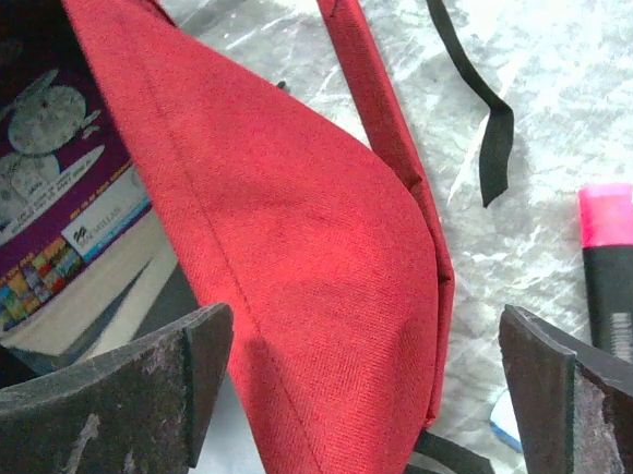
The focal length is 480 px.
Query: With the camera held level facing north, which way from centre lies the pink highlighter at x=610, y=272, east or west?
Result: East
Query: Swiping the pink highlighter at x=610, y=272 away from the gripper: right or left, from the camera's view?
Result: Right
Query: Suppose the image is cut in two down the middle and only the right piece is saved. Is the black strap at x=497, y=131 in the saved piece?
Result: Yes
Query: If this photo were flipped upside down, would the black strap at x=497, y=131 appear below the pink highlighter at x=610, y=272?
Result: Yes
Query: Facing the lens head-on, would the book at x=42, y=196 be off to your left or right?
Result: Right
Query: Sorting the book at x=42, y=196 and the pink highlighter at x=610, y=272 by pixel row counted from the top, largest first, which ends up first in the list: the pink highlighter at x=610, y=272 or the book at x=42, y=196?
Result: The pink highlighter
